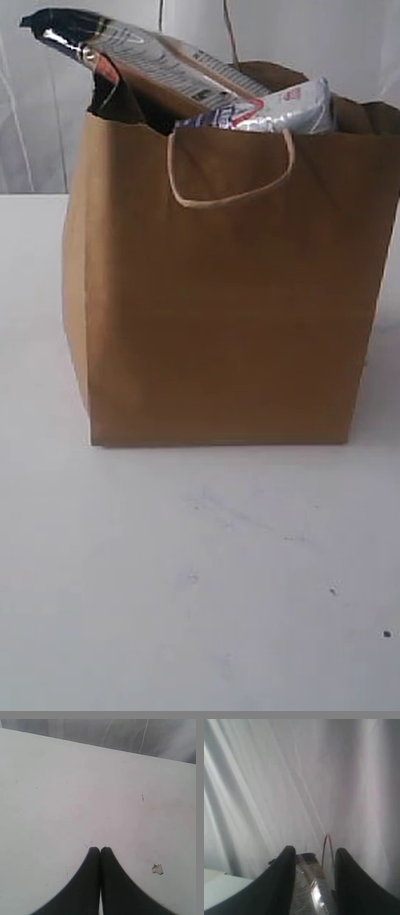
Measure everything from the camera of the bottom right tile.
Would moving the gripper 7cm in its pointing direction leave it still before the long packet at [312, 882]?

Yes.

